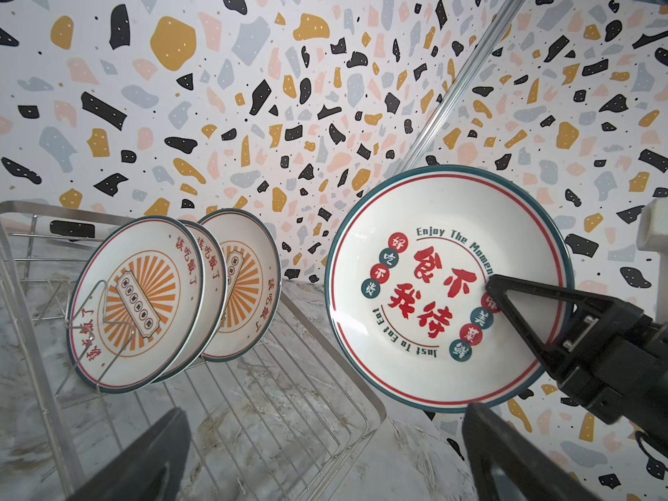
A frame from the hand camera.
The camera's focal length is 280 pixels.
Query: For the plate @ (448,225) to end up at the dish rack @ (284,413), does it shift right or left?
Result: Left
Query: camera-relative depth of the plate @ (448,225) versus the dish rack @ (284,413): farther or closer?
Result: Closer
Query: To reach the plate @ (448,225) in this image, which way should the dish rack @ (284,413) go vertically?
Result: Up
